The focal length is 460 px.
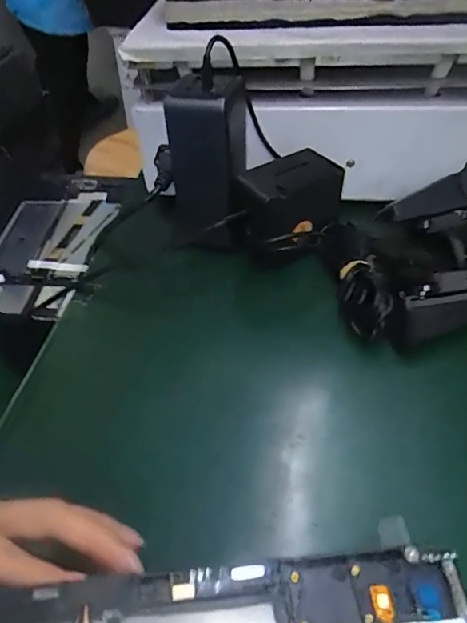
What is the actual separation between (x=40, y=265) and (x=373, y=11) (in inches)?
15.42

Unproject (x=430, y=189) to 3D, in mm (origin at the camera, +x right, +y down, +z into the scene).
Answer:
(164, -102, 401)

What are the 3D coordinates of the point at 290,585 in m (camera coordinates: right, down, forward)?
(0.019, 0.094, 0.156)

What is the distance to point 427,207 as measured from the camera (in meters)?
0.390

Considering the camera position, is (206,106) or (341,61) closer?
(206,106)

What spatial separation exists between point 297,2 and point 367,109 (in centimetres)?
9.5

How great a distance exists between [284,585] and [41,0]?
60.39 inches

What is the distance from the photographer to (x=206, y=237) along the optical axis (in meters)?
0.404

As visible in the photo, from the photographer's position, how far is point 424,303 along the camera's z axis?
1.040 feet

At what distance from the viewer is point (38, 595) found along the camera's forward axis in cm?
15.0

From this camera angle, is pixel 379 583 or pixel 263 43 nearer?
pixel 379 583

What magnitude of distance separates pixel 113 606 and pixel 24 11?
5.325 ft

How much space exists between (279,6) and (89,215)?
0.322 m

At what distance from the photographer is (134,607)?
0.491 feet

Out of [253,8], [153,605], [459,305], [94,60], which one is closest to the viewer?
[153,605]

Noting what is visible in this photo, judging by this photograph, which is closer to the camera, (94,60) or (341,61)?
(341,61)

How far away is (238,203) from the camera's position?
1.231ft

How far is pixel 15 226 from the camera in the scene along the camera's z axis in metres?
0.551

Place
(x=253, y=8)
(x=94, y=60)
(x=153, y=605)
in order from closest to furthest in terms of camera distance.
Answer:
(x=153, y=605), (x=253, y=8), (x=94, y=60)

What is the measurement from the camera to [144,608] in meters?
0.150

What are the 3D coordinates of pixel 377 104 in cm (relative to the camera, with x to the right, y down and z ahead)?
(11.3, -16.4, 37.9)

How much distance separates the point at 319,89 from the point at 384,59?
5.0cm

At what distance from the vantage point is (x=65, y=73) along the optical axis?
1.686m
